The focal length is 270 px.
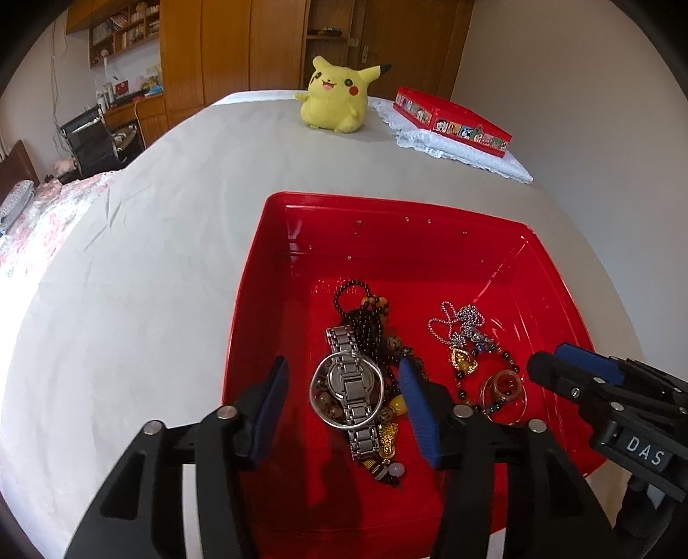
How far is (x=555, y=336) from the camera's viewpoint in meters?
0.18

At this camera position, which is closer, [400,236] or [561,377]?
[561,377]

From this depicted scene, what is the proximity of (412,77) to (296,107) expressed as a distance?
2.04 metres

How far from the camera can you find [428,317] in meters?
0.22

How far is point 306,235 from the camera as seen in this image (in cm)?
22.2

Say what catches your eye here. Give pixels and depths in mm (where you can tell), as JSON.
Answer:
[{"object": "yellow plush toy", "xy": [338, 100], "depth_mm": 384}, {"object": "silver ball-chain necklace", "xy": [462, 326]}, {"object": "plain silver metal bangle", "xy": [346, 389]}, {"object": "folded white lace cloth", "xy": [473, 156]}, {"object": "small brown wooden ring", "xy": [504, 385]}, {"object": "square red plastic tray", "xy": [300, 206], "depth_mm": 199}]

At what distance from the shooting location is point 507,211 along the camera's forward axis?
363 mm

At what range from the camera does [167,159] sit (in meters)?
0.35

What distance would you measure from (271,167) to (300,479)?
0.36 meters

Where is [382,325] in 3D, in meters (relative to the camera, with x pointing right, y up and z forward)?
(0.028, -0.023, 0.191)

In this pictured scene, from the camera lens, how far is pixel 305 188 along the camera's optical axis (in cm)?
31.0

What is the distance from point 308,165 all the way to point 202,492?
386mm

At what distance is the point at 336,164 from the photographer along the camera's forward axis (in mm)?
360

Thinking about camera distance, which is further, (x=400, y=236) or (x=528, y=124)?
(x=528, y=124)

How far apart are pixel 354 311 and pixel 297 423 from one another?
9.0 cm

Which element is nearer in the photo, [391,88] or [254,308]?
[254,308]

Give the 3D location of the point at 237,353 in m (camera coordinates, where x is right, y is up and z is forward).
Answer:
(-0.053, -0.030, 0.120)

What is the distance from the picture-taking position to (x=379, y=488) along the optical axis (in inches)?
5.32
